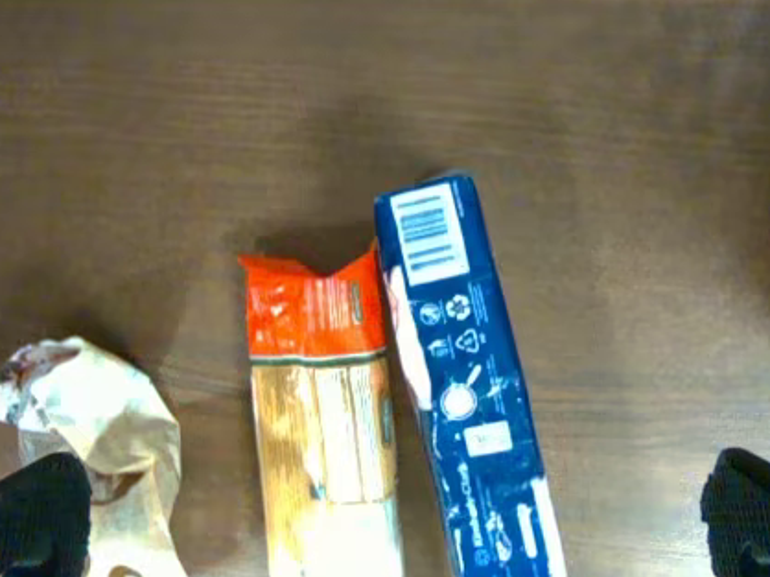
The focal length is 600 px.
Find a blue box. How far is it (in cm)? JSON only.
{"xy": [454, 329], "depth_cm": 29.5}
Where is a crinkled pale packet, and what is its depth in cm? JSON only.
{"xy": [85, 408], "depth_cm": 34.3}
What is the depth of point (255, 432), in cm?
37.6
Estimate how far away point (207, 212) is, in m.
0.383
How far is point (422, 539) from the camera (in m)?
0.368
